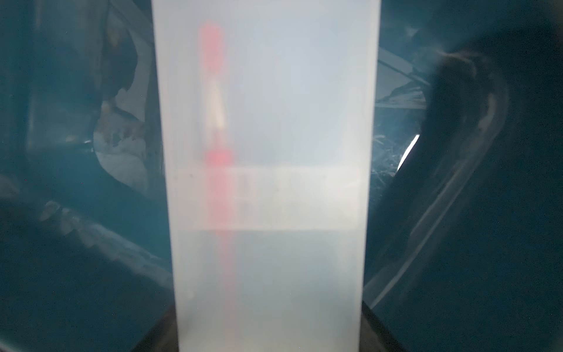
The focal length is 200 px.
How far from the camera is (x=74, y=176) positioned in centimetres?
16.0

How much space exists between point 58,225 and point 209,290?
0.171 meters

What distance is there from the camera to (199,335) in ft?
0.205

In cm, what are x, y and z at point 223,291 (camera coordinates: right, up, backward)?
(-1.7, -3.6, -6.6)

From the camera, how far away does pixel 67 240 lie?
149mm

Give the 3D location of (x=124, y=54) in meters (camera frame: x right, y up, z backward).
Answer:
(-0.102, 0.079, -0.136)

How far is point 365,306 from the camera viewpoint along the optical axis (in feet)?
0.225

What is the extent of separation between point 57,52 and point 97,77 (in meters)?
0.030

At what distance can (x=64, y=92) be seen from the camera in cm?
14.8

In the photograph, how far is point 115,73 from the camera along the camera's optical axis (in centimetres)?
14.0

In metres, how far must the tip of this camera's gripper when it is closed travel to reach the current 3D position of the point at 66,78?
0.200

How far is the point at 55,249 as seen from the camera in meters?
0.140

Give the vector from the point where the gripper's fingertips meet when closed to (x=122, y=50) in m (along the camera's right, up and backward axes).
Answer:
(-0.105, 0.133, -0.040)

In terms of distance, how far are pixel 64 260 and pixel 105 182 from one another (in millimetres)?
57

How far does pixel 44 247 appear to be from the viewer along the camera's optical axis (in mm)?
138

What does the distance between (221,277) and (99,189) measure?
0.523 ft

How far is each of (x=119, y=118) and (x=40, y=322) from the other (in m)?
0.123

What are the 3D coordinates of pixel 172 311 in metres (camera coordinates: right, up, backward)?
(-0.034, -0.042, -0.066)

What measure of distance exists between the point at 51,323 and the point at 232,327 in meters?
0.121

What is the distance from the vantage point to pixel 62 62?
0.142m
